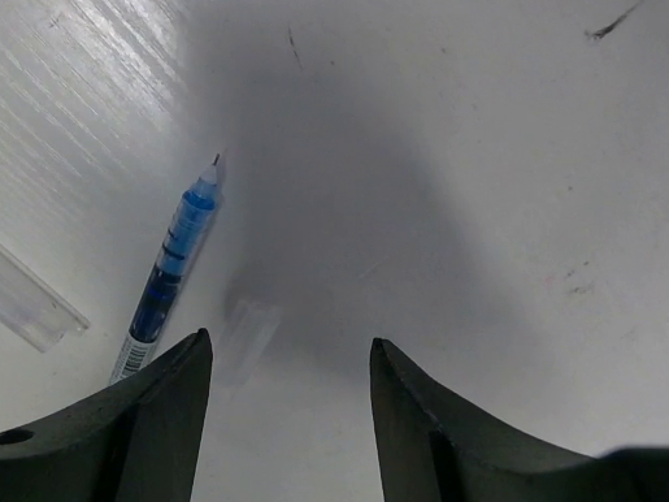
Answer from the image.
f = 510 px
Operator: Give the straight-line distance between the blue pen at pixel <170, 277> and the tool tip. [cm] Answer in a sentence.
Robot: Distance from the claw tips to the blue pen at pixel <170, 277> is estimated at 4.1 cm.
